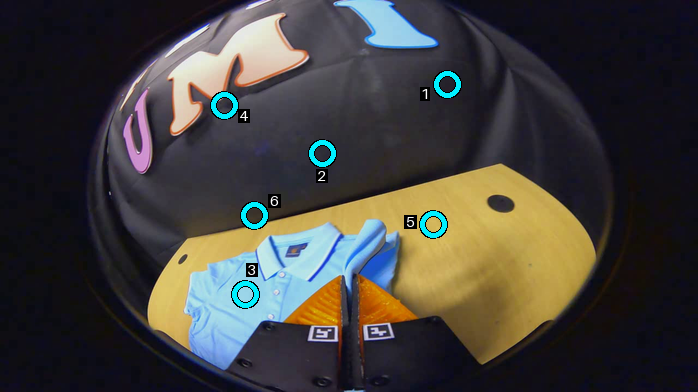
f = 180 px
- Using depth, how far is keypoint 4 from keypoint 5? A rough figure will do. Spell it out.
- Forty-six centimetres.
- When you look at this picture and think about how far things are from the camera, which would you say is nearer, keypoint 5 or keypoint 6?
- Keypoint 5.
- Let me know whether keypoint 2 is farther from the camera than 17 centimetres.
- Yes.
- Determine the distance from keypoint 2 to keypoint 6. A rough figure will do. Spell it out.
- Twenty-four centimetres.
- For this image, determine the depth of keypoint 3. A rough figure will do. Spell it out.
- Twenty centimetres.
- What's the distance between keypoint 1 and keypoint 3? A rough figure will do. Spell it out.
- Fifty-eight centimetres.
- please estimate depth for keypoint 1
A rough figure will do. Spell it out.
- Twenty-four centimetres.
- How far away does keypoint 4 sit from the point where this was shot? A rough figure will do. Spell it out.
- Twenty-three centimetres.
